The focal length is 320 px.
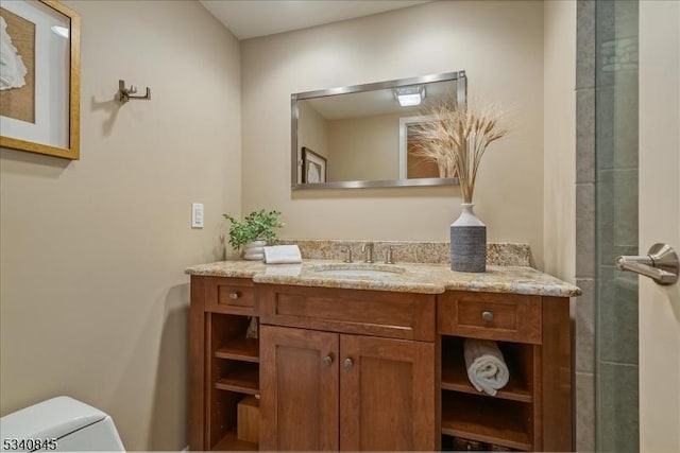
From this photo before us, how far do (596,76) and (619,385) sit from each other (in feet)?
3.31

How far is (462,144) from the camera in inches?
53.9

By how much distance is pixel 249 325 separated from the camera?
1666 mm

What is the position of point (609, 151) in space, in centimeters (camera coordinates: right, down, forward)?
(90, -25, 106)

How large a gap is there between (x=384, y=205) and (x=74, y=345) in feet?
4.67

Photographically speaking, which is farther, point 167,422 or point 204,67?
point 204,67

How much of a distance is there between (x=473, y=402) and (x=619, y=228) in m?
0.85

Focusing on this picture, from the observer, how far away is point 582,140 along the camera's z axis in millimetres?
1092

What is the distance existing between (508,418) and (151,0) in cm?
227

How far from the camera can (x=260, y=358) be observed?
1282 millimetres

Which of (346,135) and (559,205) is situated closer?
(559,205)

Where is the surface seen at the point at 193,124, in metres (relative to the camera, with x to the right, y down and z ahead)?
(-0.75, -0.52, 1.64)

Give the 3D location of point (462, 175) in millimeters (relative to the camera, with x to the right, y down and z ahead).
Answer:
(532, -221, 1380)

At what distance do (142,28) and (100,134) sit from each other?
1.74 feet

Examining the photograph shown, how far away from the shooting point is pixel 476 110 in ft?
5.08

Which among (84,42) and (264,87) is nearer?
(84,42)

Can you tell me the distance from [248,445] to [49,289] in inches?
42.4

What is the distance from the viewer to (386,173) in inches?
68.0

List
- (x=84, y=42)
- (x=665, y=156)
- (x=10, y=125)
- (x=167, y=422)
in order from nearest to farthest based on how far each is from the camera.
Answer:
(x=665, y=156) < (x=10, y=125) < (x=84, y=42) < (x=167, y=422)

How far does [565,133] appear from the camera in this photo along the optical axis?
120 cm

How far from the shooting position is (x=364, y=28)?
5.85 ft

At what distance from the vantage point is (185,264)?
1.58 meters

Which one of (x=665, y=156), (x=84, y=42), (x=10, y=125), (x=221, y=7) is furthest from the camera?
(x=221, y=7)
